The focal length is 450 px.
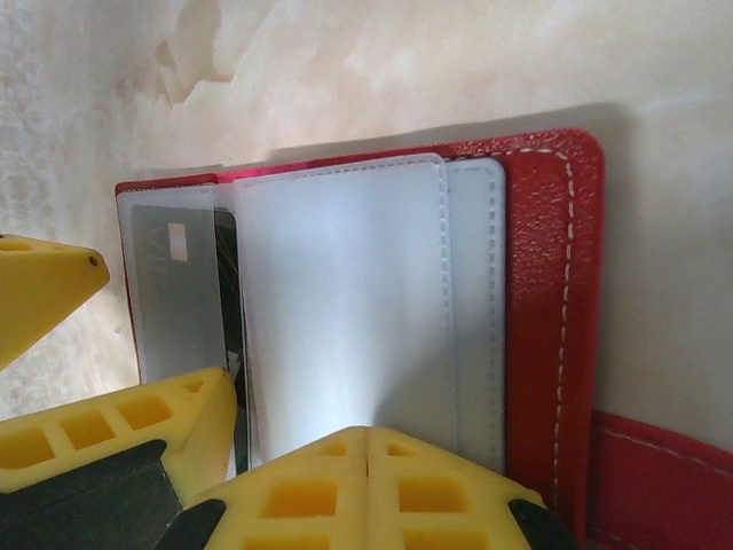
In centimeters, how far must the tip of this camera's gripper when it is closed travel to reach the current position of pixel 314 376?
2.1

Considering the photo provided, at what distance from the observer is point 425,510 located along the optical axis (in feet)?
0.239

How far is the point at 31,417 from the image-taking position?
0.089 metres

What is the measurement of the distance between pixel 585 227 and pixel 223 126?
3.97 inches

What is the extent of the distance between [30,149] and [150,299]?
186 millimetres

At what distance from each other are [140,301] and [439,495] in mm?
127

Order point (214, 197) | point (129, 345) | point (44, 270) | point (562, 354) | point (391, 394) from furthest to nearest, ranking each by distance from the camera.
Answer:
point (129, 345) > point (44, 270) > point (214, 197) > point (391, 394) > point (562, 354)

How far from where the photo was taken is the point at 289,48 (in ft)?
0.341

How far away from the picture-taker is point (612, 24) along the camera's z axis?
2.40 inches

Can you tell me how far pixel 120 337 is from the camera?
0.201m

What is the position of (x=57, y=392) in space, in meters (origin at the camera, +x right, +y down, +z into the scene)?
(-0.202, 0.074, 0.292)

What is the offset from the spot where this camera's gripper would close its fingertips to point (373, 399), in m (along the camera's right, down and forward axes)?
(0.001, -0.011, 0.000)

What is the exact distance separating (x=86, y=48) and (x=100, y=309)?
11.5cm

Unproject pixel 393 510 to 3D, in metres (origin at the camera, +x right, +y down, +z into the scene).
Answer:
(0.004, 0.032, 0.061)

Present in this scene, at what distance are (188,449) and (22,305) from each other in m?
0.120

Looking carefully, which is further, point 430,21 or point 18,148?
point 18,148

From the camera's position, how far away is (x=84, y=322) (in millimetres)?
235

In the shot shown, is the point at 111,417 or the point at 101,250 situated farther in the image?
the point at 101,250

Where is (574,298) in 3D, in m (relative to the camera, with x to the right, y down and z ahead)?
(0.031, 0.003, 0.066)

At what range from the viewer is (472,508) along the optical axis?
0.064m

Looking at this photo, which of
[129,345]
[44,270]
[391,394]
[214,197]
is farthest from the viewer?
[129,345]

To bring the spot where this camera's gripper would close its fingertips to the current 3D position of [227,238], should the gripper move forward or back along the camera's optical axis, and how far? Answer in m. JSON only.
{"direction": "forward", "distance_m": 0.025}

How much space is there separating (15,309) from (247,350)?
0.109m

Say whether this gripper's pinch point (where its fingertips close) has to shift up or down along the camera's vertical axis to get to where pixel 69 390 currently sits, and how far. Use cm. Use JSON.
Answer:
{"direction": "down", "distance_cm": 3.2}

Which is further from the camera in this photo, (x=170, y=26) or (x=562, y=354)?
(x=170, y=26)

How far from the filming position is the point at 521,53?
69 mm

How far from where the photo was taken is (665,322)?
0.061 m
